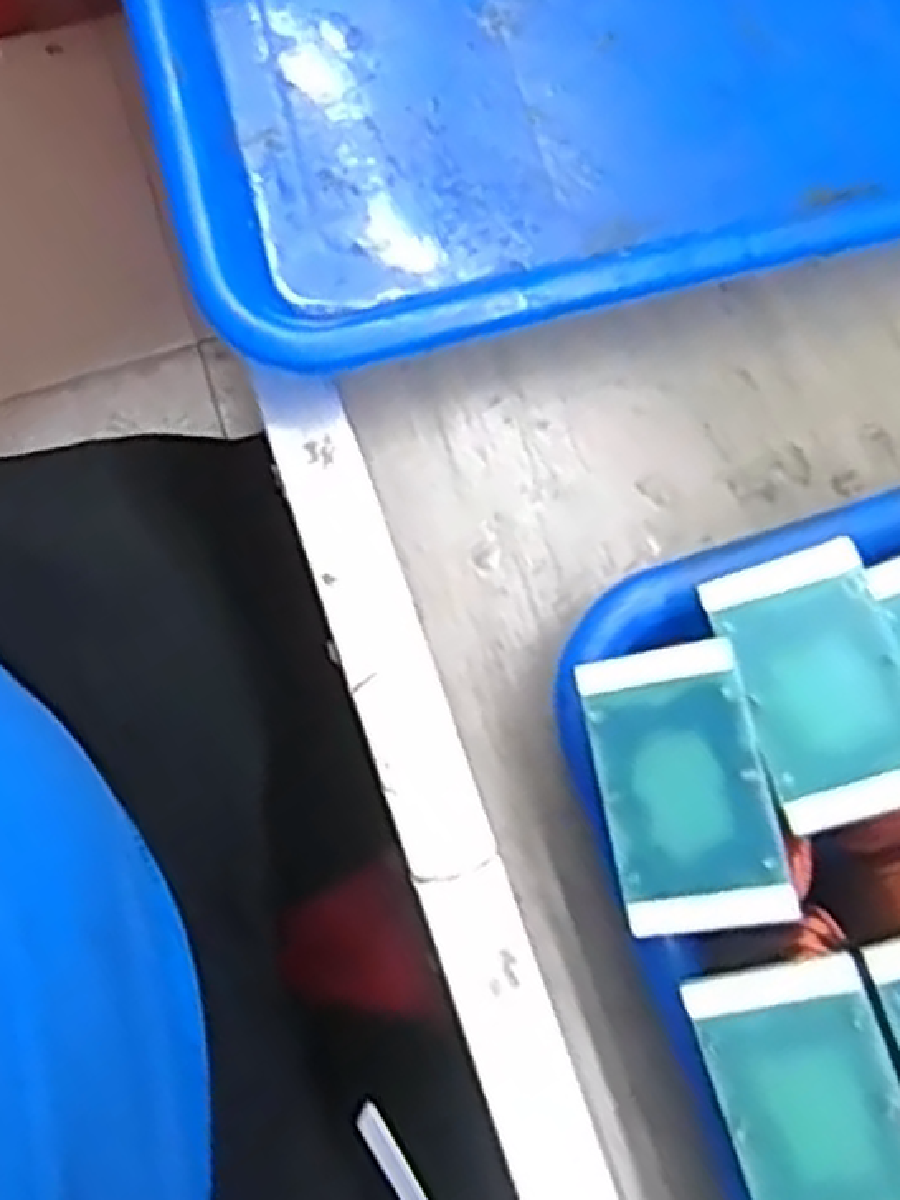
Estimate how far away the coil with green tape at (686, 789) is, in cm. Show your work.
Edge pixels: (655, 650), (719, 934)
True size: about 5.6 cm
Size in the image = sqrt((719 - 655)^2 + (934 - 650)^2) = 291 px
Focal length: about 1240 px
Depth = focal length * true size / size in the image = 1240 * 5.6 / 291 = 23.9 cm
